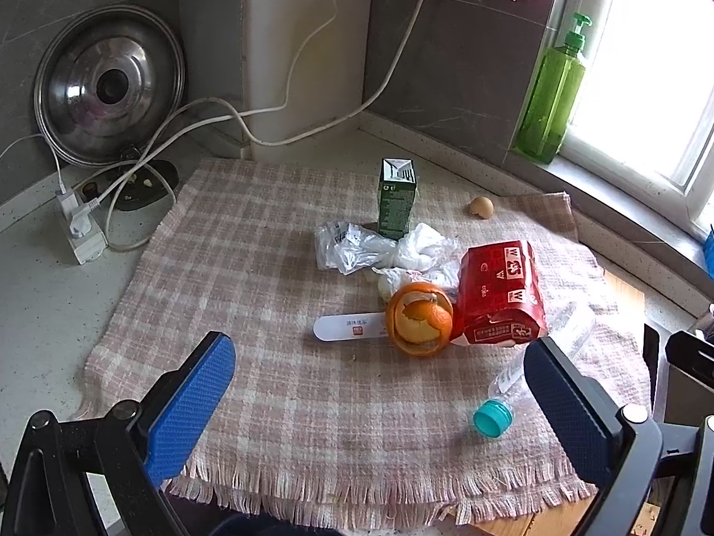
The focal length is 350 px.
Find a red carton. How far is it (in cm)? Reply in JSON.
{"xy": [502, 293], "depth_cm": 32.6}
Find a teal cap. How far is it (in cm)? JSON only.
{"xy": [494, 417], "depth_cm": 25.1}
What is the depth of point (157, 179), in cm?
50.2
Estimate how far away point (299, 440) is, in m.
0.26
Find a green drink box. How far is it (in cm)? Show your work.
Pixel: (398, 199)
Edge pixels: (377, 198), (415, 200)
Apparent size = √((415 − 377)² + (200 − 198)²) = 38 px
Physical size ≈ 4.4 cm
Distance from the camera = focal length × physical size / apparent size = 350 × 4.4 / 38 = 40.5 cm
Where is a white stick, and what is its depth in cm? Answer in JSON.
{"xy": [349, 326], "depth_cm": 34.8}
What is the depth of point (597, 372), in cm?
33.1
